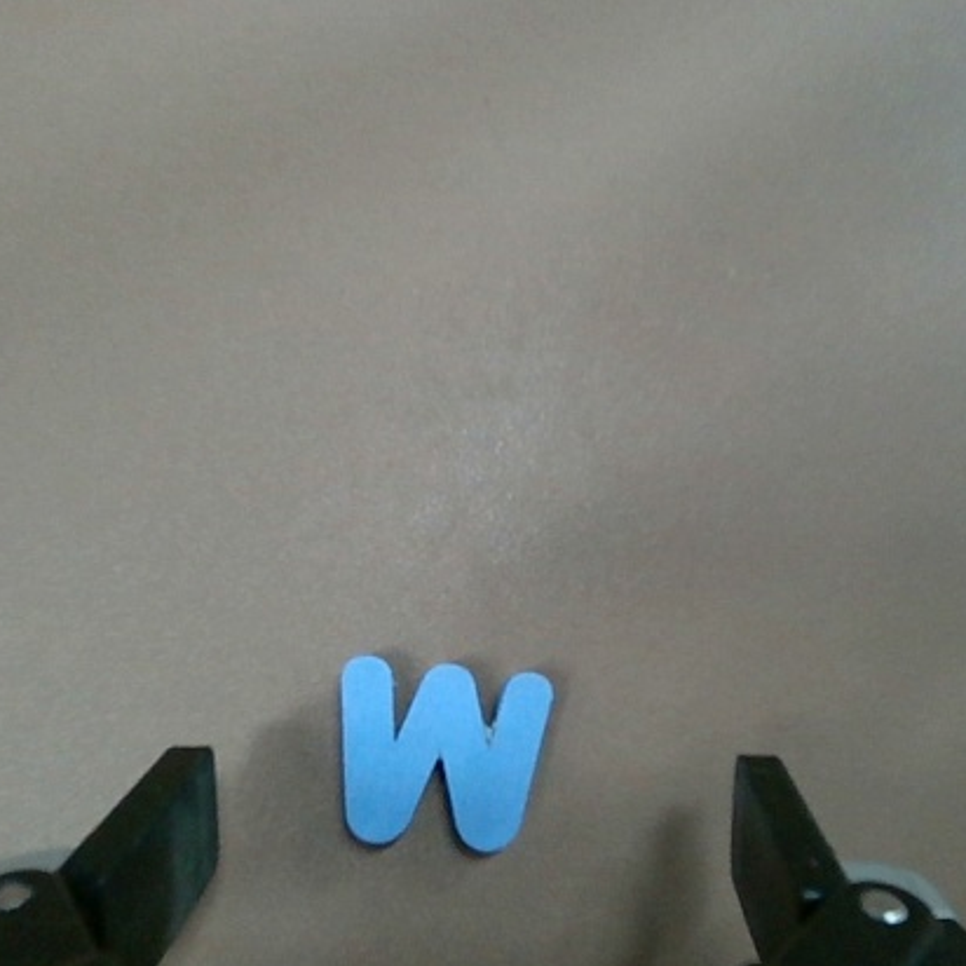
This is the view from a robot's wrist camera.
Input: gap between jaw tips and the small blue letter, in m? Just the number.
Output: 0.012
